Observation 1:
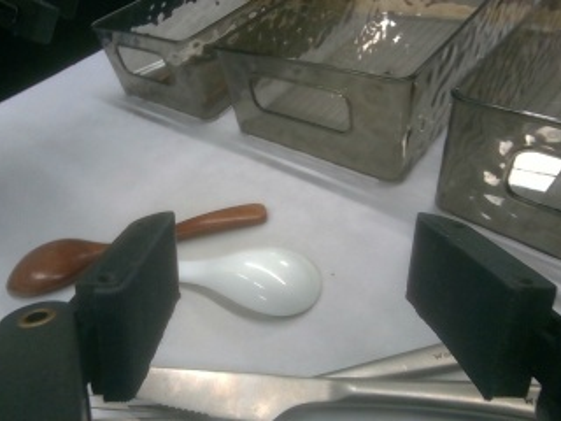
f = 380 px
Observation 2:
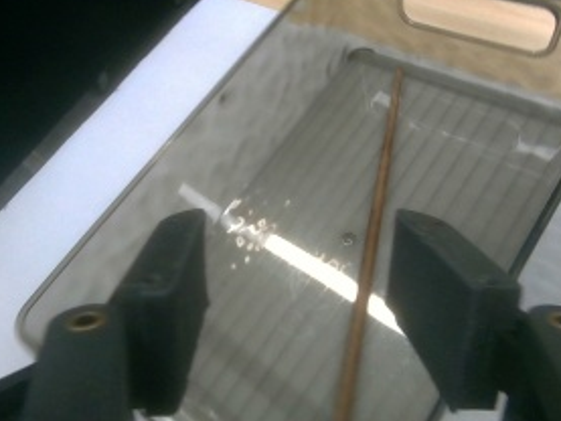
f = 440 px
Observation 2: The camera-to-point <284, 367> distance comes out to 8.6 inches.
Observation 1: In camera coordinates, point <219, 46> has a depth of 10.9 inches.
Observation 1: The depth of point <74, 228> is 11.0 inches.
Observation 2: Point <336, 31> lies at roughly 11.0 inches from the camera.
